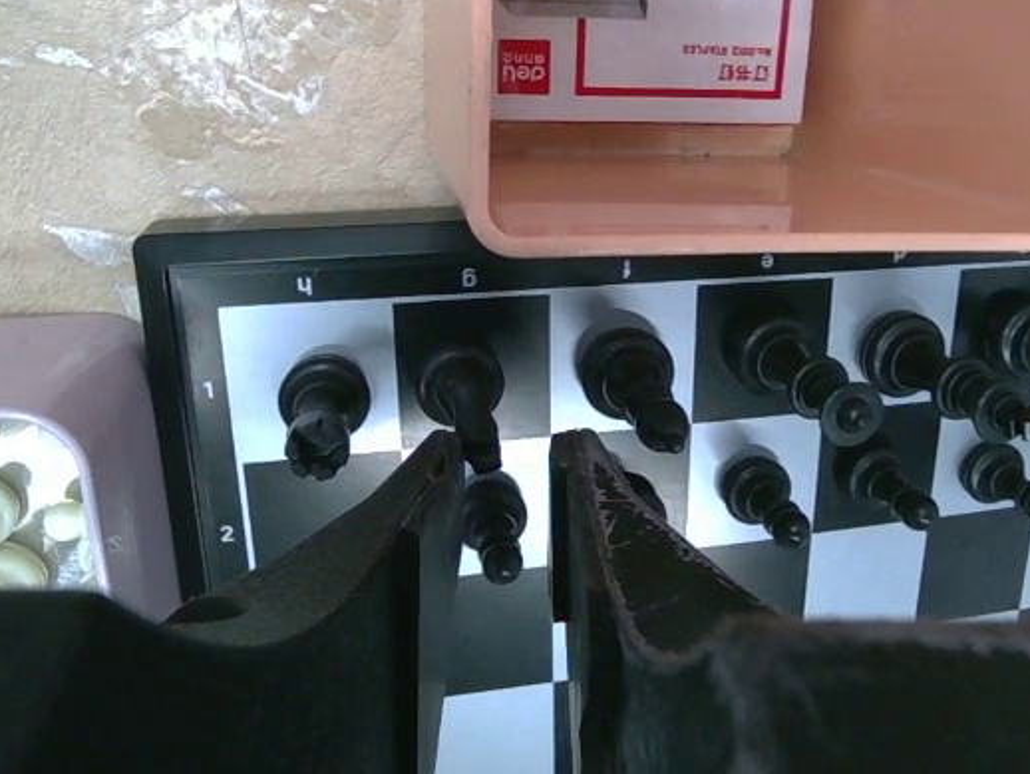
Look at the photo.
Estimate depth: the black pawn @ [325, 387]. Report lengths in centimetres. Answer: around 16.0 centimetres
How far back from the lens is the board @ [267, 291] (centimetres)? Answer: around 16.2 centimetres
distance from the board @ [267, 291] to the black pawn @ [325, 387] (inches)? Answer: around 0.8 inches
